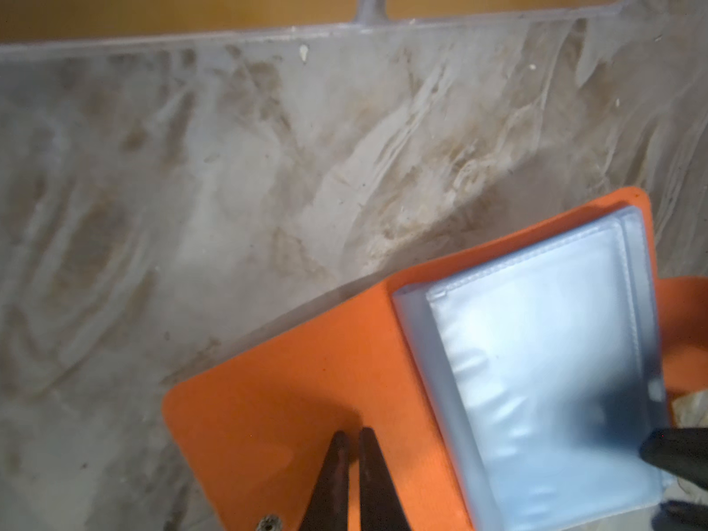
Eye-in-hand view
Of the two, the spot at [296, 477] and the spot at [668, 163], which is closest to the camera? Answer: The spot at [296, 477]
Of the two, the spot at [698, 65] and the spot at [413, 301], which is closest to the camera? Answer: The spot at [413, 301]
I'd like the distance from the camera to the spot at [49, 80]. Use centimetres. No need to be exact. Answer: 7cm
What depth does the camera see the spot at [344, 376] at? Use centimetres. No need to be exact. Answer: 9cm
